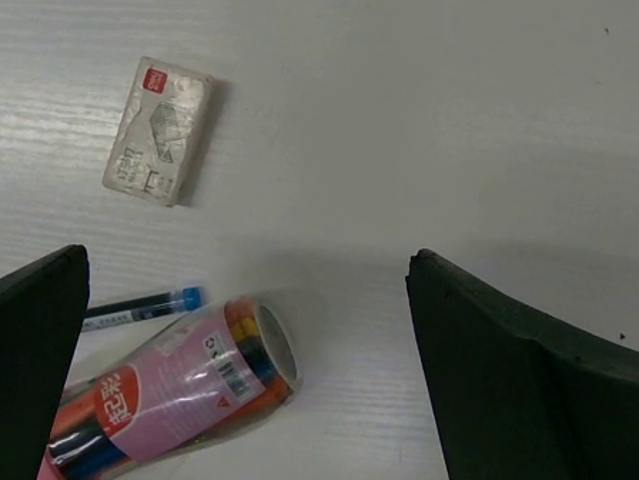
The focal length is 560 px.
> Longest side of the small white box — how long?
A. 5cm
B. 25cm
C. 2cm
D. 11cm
A.
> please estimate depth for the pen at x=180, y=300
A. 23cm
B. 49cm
A.
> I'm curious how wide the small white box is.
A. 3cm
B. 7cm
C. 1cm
A.
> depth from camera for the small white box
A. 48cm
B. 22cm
B.
